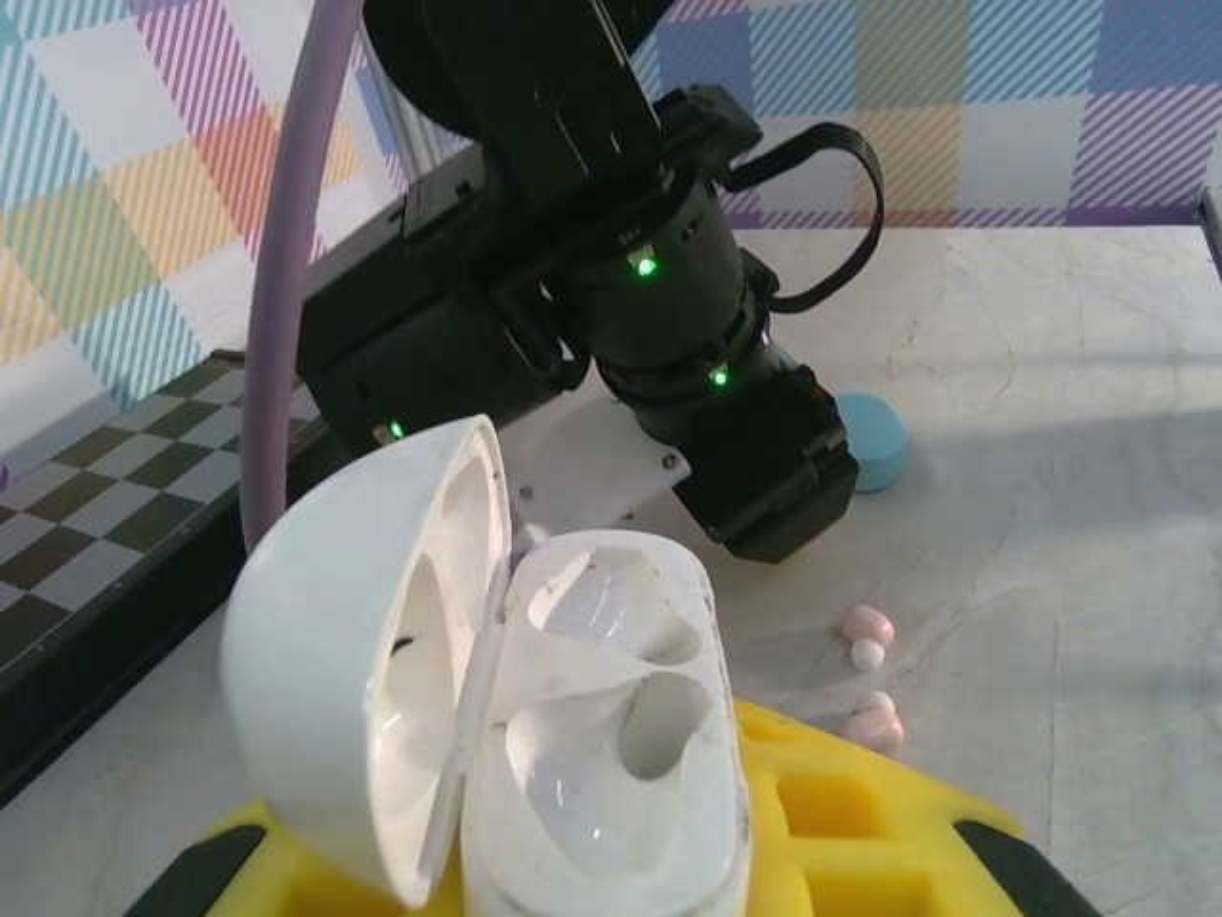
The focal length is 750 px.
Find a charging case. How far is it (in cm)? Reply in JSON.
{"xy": [422, 696], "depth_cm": 6.1}
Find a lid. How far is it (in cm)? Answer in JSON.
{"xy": [358, 673], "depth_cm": 4.8}
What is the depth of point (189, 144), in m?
0.623
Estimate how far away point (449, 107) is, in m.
0.162
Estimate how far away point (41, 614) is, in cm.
34.9
